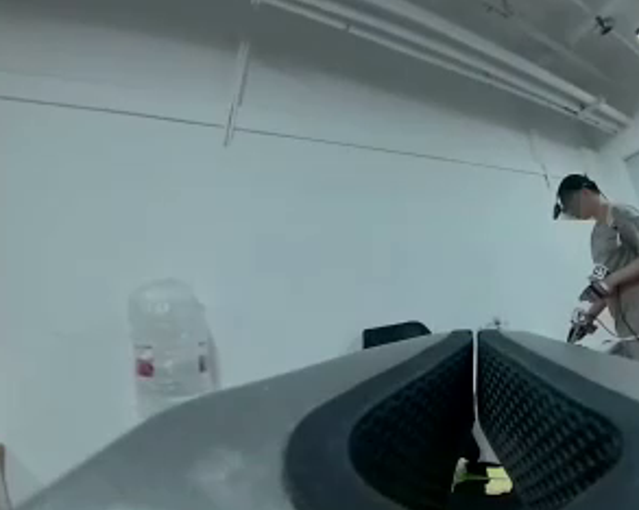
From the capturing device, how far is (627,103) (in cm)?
227.4

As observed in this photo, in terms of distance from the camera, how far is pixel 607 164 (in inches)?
103.97

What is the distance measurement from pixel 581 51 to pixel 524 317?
295.5cm

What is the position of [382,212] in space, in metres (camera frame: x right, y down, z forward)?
(0.329, -0.223, 1.778)

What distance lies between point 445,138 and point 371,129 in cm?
58.5

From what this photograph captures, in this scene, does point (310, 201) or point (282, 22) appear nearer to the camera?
point (310, 201)

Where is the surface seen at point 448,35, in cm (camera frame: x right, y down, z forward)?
(66.7, -128.5, 156.0)

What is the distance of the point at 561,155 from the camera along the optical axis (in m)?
2.48

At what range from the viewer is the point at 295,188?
166.8cm

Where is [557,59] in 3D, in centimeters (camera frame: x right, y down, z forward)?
(230.4, -198.2, 234.8)

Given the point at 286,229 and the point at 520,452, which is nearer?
the point at 520,452

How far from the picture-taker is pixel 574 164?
2516 mm

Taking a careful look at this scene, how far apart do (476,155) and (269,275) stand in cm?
163.8

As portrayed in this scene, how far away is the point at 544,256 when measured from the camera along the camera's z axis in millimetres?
2041

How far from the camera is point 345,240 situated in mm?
1679

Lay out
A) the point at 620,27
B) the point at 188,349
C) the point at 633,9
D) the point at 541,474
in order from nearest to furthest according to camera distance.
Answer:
the point at 541,474
the point at 188,349
the point at 633,9
the point at 620,27

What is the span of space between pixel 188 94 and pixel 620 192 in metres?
3.97

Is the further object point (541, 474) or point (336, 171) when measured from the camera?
point (336, 171)

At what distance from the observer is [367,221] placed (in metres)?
1.74

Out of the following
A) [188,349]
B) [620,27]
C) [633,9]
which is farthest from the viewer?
[620,27]

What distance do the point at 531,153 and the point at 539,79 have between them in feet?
2.42

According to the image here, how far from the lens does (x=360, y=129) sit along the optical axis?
1868 millimetres

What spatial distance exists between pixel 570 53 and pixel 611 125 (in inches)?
41.46
